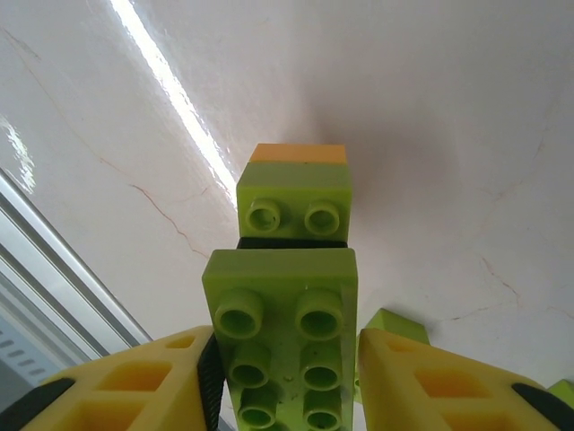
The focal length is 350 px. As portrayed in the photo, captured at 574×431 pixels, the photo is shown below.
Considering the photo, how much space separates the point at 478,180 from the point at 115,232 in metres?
0.197

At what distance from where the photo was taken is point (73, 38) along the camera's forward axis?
155mm

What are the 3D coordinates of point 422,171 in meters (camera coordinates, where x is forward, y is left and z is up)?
(0.169, -0.066, 0.021)

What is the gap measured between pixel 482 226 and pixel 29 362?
0.337 meters

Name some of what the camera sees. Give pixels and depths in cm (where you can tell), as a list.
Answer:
- small lime brick (293, 202): 9.7 cm
- dark strip (292, 242)
- large lime brick (285, 341): 8.2 cm
- counter (431, 108): 15.5 cm
- orange brick (299, 154): 12.0 cm

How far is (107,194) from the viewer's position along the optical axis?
0.632 ft

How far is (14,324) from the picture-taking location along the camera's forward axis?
0.835ft

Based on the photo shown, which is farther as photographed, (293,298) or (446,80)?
(446,80)

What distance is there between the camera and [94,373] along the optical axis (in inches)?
2.58

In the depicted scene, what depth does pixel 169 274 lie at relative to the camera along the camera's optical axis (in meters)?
0.216

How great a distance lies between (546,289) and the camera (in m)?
0.195

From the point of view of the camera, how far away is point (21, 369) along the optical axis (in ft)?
0.921

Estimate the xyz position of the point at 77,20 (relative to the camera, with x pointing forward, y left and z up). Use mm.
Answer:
(152, 90, 85)

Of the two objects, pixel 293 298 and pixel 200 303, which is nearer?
pixel 293 298

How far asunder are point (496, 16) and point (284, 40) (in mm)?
83

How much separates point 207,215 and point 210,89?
0.218 feet

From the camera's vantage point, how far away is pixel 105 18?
150 millimetres

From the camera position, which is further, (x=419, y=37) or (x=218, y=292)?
(x=419, y=37)
